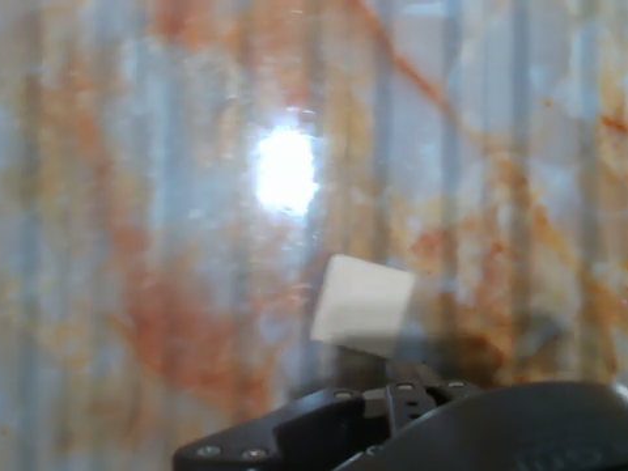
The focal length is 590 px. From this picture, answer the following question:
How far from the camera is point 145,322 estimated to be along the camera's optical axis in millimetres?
383

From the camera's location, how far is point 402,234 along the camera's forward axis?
38.7cm

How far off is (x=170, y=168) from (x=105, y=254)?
0.230ft

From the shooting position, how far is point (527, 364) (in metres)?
0.387

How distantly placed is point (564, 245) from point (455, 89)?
124mm

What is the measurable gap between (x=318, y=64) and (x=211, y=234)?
0.132 metres

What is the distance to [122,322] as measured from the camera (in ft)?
1.256

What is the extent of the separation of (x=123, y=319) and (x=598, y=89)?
0.345 m

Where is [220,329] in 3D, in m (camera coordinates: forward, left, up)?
(0.384, 0.061, -0.061)

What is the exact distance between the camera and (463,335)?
38.6cm

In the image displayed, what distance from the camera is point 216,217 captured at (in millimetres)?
385

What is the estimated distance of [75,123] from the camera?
1.264 feet

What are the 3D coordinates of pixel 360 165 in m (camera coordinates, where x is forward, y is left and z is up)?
(0.387, -0.030, 0.046)

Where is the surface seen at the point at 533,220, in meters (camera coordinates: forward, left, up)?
(0.389, -0.143, 0.010)

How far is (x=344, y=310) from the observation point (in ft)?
1.101

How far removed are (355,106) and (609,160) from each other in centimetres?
17.0

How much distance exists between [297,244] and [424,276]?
3.37 inches

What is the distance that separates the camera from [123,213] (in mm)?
384
